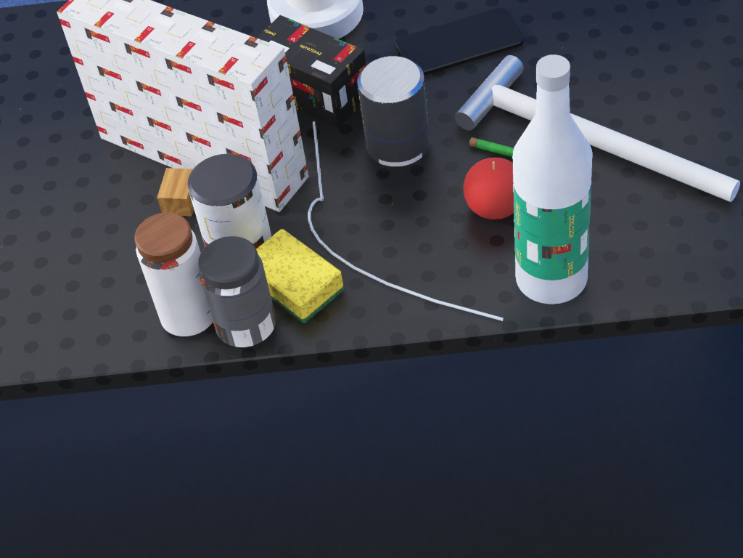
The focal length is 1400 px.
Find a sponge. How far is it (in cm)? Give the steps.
Pixel: (298, 276)
Edges: (275, 301), (313, 251)
Apparent size = √((313 − 275)² + (301 − 251)²) = 63 px
True size ≈ 6.8 cm
Depth = focal length × true size / apparent size = 1400 × 6.8 / 63 = 151.1 cm
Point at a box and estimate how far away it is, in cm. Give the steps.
Pixel: (186, 89)
Edges: (66, 41), (301, 138)
Apparent size = √((301 − 66)² + (138 − 41)²) = 254 px
True size ≈ 28.4 cm
Depth = focal length × true size / apparent size = 1400 × 28.4 / 254 = 156.5 cm
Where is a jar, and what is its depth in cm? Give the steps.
Pixel: (236, 291)
Edges: (207, 300), (267, 282)
Apparent size = √((267 − 207)² + (300 − 282)²) = 63 px
True size ≈ 6.3 cm
Depth = focal length × true size / apparent size = 1400 × 6.3 / 63 = 140.0 cm
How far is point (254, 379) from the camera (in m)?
2.266
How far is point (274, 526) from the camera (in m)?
2.095
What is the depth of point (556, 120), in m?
1.289
